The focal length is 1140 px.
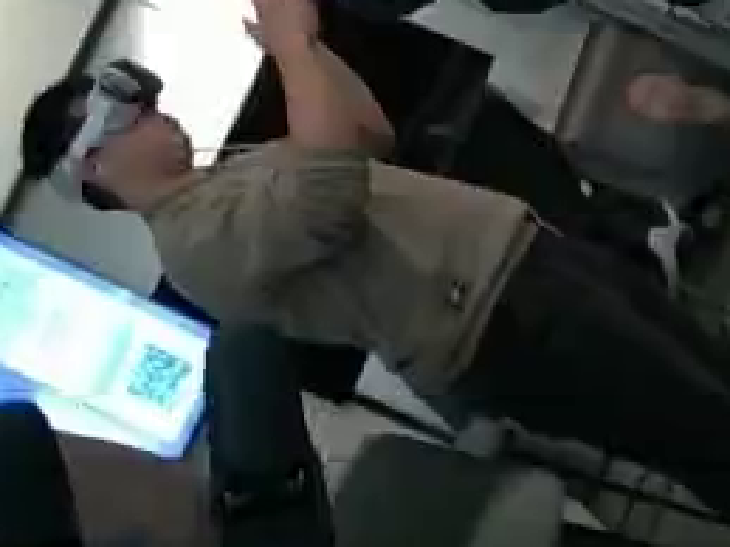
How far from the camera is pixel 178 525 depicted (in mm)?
830

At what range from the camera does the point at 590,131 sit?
13.743 feet

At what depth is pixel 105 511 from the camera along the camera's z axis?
832 millimetres

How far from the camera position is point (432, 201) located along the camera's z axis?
1664mm

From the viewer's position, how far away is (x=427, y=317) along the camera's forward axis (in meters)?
1.647

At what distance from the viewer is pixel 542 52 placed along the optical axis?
13.748ft

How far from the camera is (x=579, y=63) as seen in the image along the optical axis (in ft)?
13.717

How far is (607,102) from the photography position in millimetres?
4176
